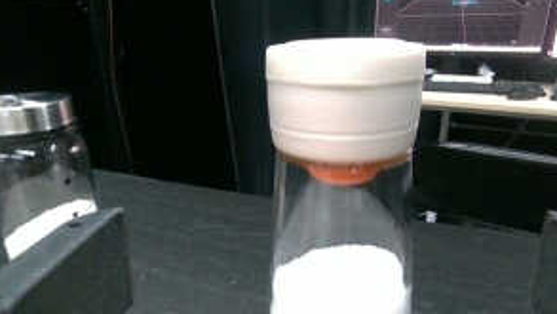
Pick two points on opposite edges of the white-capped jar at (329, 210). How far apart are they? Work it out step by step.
Physical size ≈ 5.0 cm
Endpoints: (274, 210), (407, 210)
Size in the image = 407 − 274 = 133 px
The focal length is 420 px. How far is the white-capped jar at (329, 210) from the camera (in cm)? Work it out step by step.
Depth = focal length × physical size ÷ size in the image = 420 × 5.0 ÷ 133 = 15.8 cm
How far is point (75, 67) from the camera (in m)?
1.331
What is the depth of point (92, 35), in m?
1.310
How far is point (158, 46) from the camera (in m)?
1.316
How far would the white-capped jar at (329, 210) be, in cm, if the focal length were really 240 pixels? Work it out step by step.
Depth = focal length × physical size ÷ size in the image = 240 × 5.0 ÷ 133 = 9.0 cm
